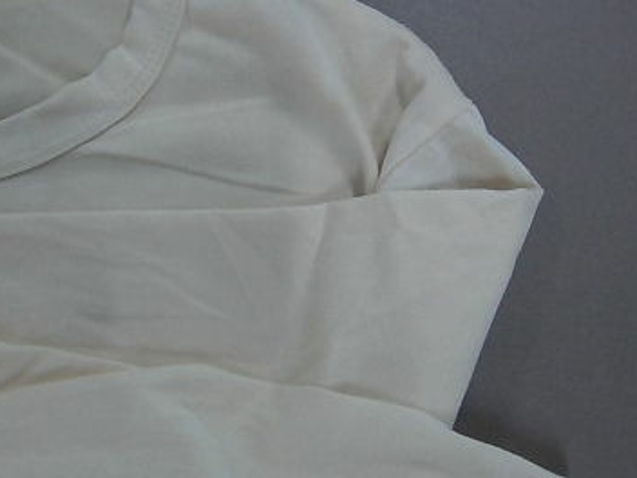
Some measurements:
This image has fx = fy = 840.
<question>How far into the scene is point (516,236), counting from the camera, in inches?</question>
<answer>Approximately 11.0 in.</answer>
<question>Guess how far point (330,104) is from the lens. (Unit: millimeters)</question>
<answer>283 mm.</answer>
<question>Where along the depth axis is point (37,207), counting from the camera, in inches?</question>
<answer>About 10.5 in from the camera.</answer>
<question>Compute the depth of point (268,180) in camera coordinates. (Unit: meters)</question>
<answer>I'd say 0.277 m.</answer>
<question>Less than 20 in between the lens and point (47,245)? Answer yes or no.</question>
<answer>yes</answer>
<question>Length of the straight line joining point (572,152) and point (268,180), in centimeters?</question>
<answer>My estimate is 10.7 cm.</answer>
